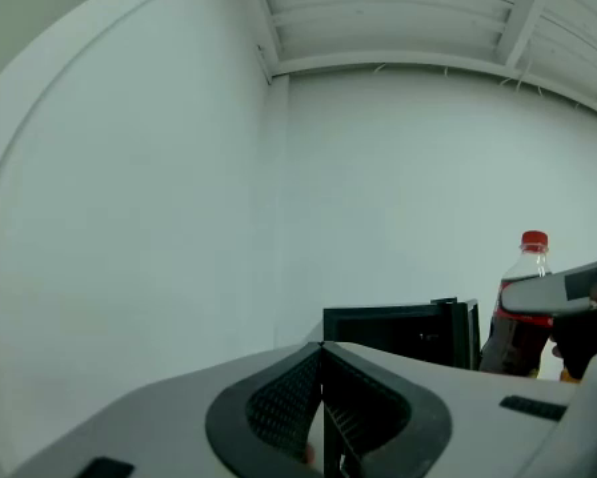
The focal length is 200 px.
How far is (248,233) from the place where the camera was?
3.178 feet

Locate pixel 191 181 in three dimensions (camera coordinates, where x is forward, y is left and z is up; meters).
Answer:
(0.602, 0.343, 0.183)

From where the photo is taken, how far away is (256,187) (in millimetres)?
1068

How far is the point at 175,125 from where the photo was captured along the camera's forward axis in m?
0.520

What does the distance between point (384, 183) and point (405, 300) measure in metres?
0.600

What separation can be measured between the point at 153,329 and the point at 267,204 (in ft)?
2.472

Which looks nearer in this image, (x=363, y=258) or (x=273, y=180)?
(x=363, y=258)

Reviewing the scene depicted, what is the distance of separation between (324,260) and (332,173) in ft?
1.566

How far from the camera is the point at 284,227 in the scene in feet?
3.392

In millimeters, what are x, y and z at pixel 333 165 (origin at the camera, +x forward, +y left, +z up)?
(1074, -191, 409)

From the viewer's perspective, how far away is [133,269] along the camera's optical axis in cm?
39.4

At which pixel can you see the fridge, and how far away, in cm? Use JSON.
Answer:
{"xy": [401, 332], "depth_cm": 51.7}

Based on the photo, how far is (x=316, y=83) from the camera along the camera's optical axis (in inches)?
52.04

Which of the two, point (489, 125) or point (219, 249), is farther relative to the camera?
point (489, 125)

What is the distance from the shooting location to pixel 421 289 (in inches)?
31.41

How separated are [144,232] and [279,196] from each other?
2.300ft

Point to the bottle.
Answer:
[516, 342]

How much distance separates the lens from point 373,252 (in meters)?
0.897
